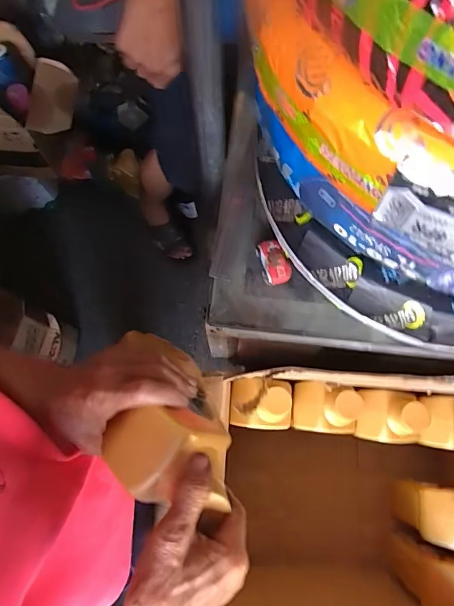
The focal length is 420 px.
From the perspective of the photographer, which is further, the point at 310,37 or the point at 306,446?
the point at 306,446

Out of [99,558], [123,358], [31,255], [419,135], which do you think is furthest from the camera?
[31,255]

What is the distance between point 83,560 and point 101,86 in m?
1.275

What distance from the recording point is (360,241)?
1.058ft

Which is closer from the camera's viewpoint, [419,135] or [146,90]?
[419,135]

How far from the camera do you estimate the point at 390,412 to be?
62.3 cm

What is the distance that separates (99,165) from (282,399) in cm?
108.9

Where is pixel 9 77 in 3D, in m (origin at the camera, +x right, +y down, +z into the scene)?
(-0.560, -0.581, 1.094)

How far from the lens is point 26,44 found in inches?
42.83

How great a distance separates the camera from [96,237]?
1.483m

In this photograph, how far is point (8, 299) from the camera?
90.2 centimetres

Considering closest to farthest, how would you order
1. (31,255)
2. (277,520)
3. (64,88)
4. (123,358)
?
(123,358)
(277,520)
(64,88)
(31,255)

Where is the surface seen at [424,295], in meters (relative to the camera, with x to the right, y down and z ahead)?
(0.167, -0.007, 0.359)

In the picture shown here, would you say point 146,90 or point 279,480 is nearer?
point 279,480

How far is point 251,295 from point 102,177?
1.224m

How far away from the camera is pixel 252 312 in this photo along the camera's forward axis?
0.447m

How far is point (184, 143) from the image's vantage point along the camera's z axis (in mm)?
1391

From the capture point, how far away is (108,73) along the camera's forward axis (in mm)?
1245

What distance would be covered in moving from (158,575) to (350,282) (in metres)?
0.265

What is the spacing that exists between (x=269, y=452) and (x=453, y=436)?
320mm

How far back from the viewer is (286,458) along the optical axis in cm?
79.1

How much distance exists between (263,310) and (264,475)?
0.452m

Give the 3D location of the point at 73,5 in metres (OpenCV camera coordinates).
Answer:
(-0.410, -0.793, 1.132)
